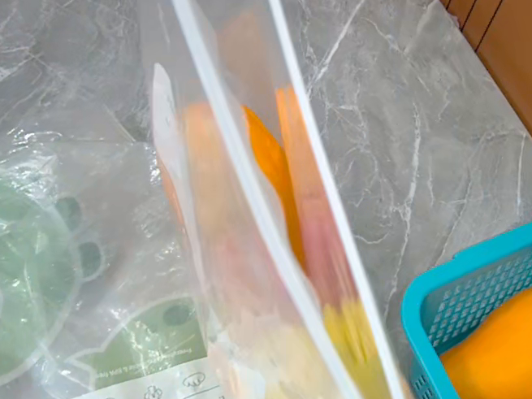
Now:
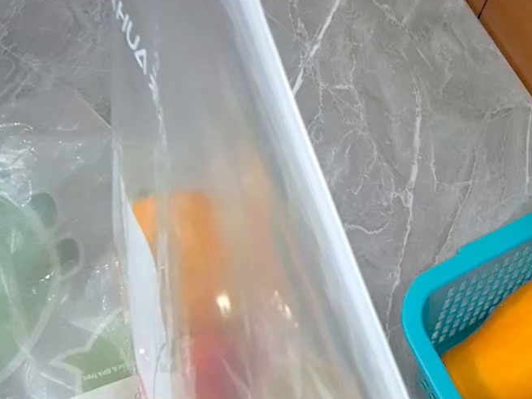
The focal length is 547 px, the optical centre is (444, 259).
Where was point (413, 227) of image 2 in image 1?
[411, 239]
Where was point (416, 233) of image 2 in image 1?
[413, 245]
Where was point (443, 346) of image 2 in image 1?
[439, 348]
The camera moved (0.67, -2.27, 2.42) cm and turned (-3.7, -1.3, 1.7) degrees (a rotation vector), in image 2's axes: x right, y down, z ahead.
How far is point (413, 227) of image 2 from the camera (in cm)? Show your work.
In image 1: (411, 239)
Lens distortion: small
Corrected for the turn = (411, 239) rotated by (3.7, 1.3, -1.7) degrees = (422, 204)
Shift in y = 204 - 227 = -23 px
Pixels from centre = 204 - 259 = -55 px
Depth = (focal length * move down - pixels from centre * move ahead) / shift = (547 * (-2.27) - (-55) * 2.42) / (-23) = (-1241.69 - (-133.1)) / (-23) = -1108.59 / (-23) = 48.2 cm
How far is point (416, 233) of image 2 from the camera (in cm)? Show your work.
In image 1: (413, 245)
Lens distortion: small
Corrected for the turn = (413, 245) rotated by (3.7, 1.3, -1.7) degrees = (424, 210)
Shift in y = 210 - 233 = -23 px
Pixels from centre = 210 - 259 = -49 px
Depth = (focal length * move down - pixels from centre * move ahead) / shift = (547 * (-2.27) - (-49) * 2.42) / (-23) = (-1241.69 - (-118.58)) / (-23) = -1123.11 / (-23) = 48.8 cm
